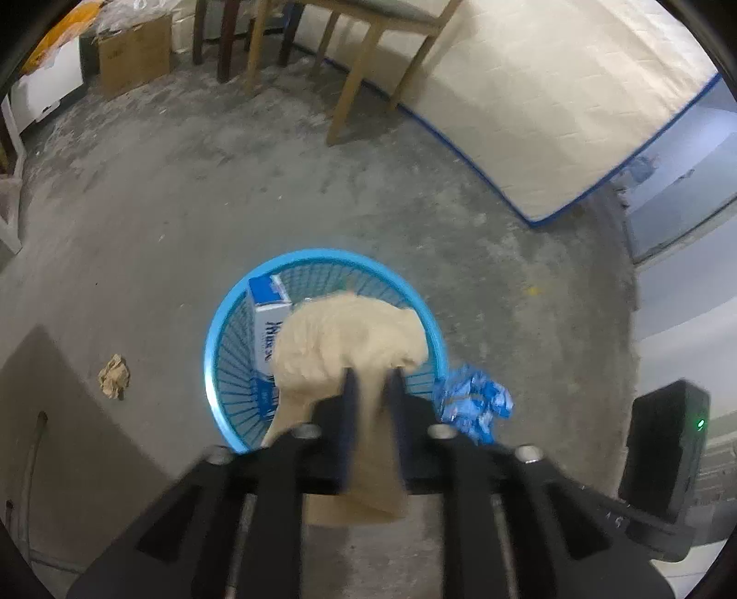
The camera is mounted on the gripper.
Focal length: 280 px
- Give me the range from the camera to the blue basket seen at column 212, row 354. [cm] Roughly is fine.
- Approximately 24 centimetres.
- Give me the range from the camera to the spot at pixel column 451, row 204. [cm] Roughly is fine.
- Approximately 75 centimetres.
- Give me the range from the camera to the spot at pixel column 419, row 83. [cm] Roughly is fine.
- Approximately 75 centimetres.
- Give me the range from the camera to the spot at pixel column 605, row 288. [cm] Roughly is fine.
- Approximately 107 centimetres.
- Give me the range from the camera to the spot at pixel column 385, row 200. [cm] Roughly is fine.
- Approximately 66 centimetres.
